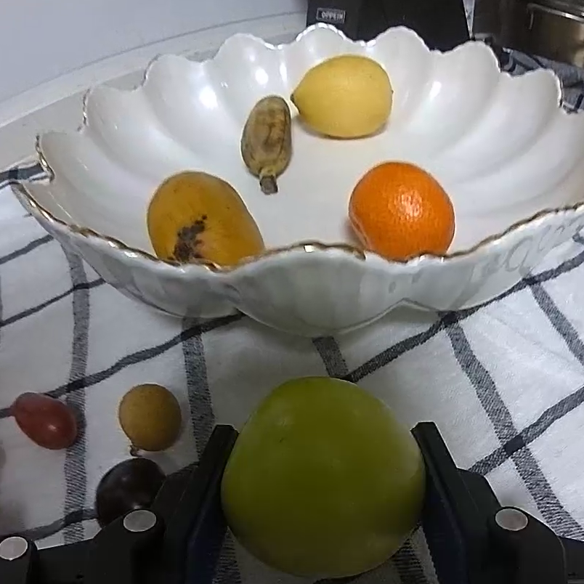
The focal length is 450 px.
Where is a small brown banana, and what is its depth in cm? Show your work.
Pixel: (268, 137)
Endpoints: (240, 145), (292, 145)
Apparent size = 292 - 240 = 52 px
True size ~ 3.0 cm
Distance from the camera = focal length * true size / apparent size = 450 * 3.0 / 52 = 26.0 cm
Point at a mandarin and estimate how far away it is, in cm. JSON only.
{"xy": [401, 213], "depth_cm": 16.3}
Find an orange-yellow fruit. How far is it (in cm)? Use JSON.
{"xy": [201, 221], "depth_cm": 15.1}
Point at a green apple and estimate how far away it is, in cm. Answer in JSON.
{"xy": [325, 479], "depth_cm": 8.4}
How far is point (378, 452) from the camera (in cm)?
8.9
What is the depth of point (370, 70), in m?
0.250
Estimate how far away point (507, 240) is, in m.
0.108
